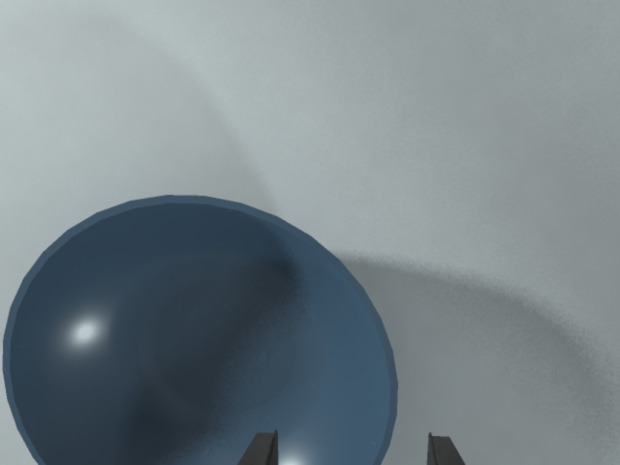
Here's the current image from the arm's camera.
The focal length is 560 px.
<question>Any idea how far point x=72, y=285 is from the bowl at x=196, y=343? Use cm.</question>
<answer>My estimate is 5.9 cm.</answer>
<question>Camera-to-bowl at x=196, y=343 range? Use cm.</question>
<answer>Around 26.1 cm.</answer>
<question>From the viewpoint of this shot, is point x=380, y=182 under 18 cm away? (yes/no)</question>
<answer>No.</answer>
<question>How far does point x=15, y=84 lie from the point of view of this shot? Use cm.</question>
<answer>Looks like 24.6 cm.</answer>
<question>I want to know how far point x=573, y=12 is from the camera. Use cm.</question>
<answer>Its depth is about 21.1 cm.</answer>
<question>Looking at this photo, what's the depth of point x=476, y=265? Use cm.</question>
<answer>Around 24.1 cm.</answer>
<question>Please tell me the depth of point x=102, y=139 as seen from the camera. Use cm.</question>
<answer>Looks like 24.7 cm.</answer>
